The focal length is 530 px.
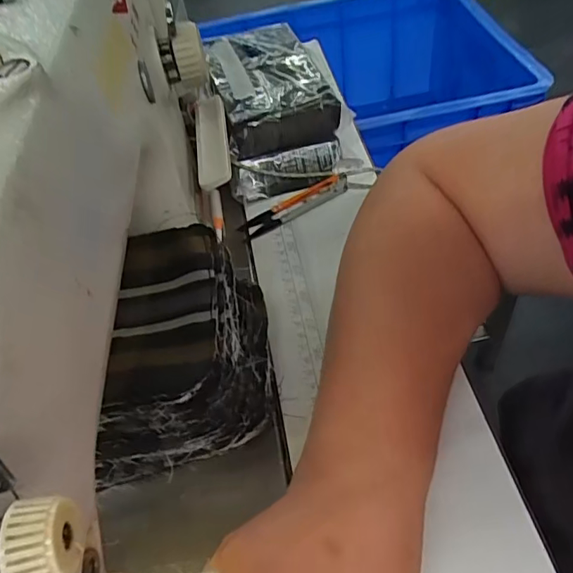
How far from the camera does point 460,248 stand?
285 mm

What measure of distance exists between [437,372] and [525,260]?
9.0 cm

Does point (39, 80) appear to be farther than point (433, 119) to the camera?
No

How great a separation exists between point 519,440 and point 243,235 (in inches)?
11.47

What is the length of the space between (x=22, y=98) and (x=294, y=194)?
28.5cm

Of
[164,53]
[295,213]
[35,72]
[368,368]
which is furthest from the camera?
[295,213]

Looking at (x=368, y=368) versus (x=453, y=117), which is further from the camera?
(x=453, y=117)

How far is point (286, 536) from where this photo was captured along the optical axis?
0.223 metres

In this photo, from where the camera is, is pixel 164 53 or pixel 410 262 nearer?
pixel 410 262

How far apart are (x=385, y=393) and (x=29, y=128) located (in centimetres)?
19.2

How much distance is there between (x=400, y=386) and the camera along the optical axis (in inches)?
10.40

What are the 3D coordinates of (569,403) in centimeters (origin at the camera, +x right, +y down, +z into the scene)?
(24.2, 10.0, 45.1)

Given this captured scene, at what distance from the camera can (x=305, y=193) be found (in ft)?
1.437

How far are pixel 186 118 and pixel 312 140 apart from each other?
10.5 cm

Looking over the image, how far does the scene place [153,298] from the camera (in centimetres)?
30.0

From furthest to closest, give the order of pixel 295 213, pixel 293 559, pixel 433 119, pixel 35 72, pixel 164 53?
pixel 433 119
pixel 295 213
pixel 164 53
pixel 293 559
pixel 35 72

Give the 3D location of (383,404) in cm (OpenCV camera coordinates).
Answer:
(4.8, 5.8, 25.9)

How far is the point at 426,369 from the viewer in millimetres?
273

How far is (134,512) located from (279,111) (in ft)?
0.982

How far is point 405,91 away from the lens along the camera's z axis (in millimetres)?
880

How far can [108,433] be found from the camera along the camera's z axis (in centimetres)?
25.8

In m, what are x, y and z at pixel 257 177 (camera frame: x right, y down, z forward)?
(-0.023, -0.089, 0.433)

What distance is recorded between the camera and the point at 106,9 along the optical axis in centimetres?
26.6
